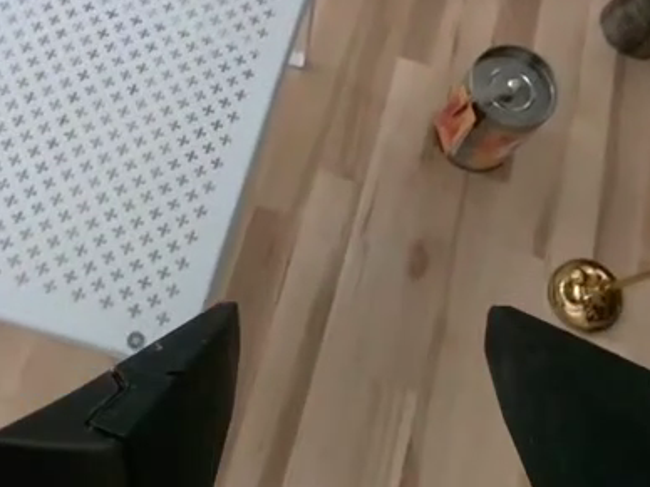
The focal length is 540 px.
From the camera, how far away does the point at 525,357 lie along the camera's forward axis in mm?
90

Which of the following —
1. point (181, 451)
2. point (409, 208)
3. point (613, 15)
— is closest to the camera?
point (181, 451)

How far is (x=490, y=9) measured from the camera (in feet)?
1.886

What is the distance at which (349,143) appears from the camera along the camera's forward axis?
0.511 m

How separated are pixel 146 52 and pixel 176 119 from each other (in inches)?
2.03

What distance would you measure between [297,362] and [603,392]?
0.391m

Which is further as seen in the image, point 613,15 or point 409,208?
point 613,15

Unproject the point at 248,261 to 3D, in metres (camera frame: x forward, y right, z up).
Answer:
(0.468, -0.066, -0.016)

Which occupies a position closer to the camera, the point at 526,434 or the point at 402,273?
the point at 526,434

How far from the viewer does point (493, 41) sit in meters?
0.563

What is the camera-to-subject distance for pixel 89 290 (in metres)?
0.294

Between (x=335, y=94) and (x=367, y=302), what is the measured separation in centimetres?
20.3

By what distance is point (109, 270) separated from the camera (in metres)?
0.299

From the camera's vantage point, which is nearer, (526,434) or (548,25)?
(526,434)

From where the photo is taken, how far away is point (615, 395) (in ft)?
0.226

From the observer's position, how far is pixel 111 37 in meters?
0.340

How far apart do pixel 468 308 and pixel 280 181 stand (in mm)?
201

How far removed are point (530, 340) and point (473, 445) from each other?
1.304ft

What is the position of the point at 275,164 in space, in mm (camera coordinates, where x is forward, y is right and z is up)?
(496, -45, 72)

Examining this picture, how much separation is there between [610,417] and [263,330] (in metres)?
0.397

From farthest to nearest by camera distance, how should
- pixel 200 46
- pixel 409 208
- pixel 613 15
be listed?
pixel 613 15 → pixel 409 208 → pixel 200 46

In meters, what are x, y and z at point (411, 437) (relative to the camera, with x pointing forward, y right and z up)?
(0.442, 0.070, -0.158)

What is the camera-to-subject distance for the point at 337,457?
431mm
